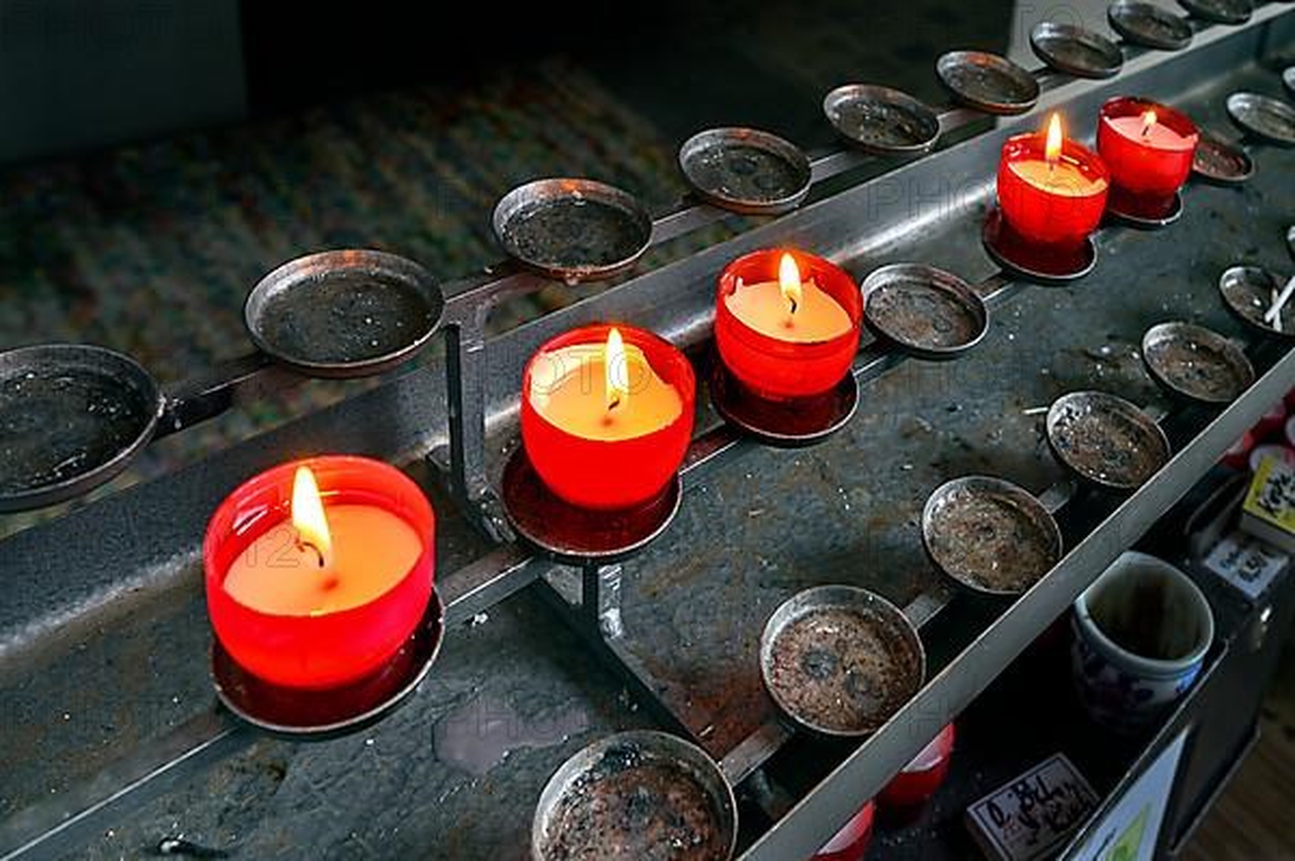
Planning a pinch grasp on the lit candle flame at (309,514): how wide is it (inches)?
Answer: 0.3 inches
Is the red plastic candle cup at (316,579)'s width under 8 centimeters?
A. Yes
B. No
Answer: A
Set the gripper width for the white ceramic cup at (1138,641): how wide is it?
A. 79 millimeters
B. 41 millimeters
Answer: A
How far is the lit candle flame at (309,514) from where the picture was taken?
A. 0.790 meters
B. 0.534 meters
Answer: B
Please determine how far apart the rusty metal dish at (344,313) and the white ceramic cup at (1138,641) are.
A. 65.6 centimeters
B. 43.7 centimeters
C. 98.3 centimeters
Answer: B
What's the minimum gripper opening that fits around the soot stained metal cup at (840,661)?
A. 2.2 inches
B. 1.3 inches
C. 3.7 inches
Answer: A
